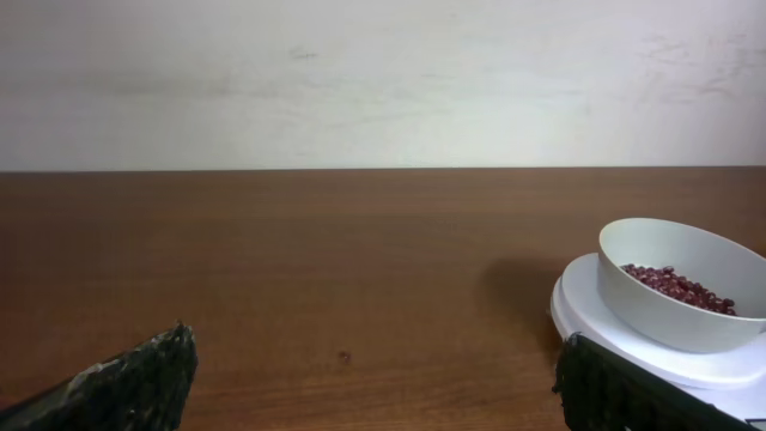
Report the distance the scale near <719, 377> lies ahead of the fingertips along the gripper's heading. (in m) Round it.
Roughly 0.11 meters ahead of the tips.

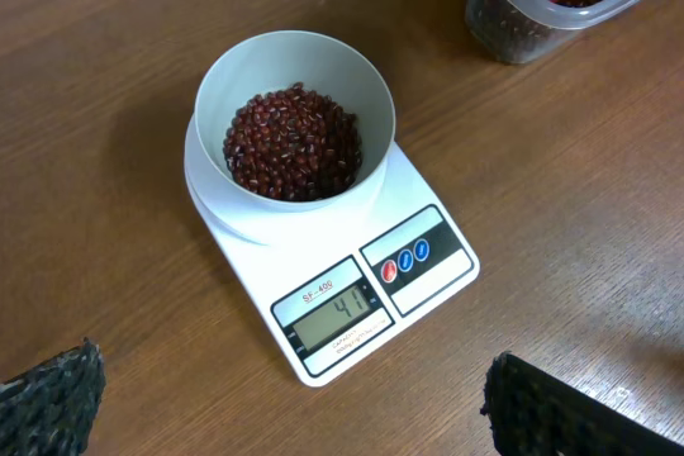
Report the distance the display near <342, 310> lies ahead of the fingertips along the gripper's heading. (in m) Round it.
Roughly 0.15 meters ahead of the tips.

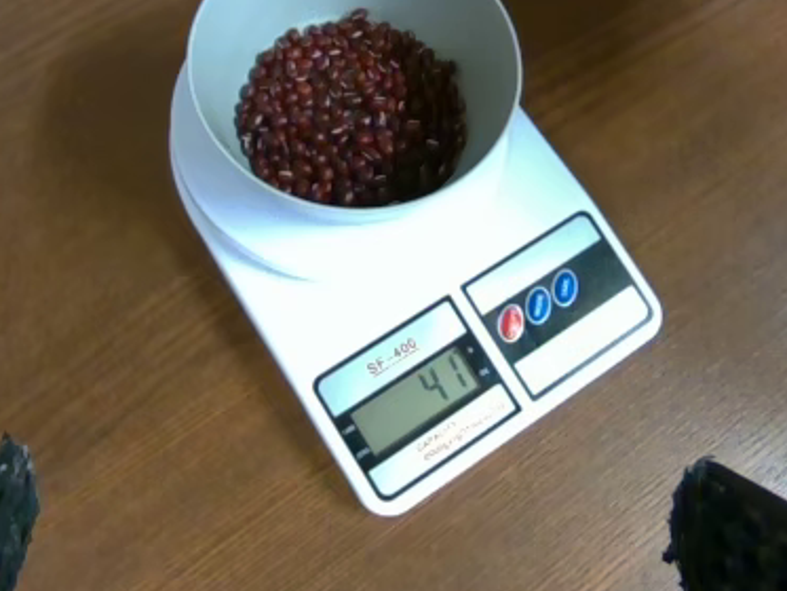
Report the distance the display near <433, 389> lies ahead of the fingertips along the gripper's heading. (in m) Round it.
Roughly 0.15 meters ahead of the tips.

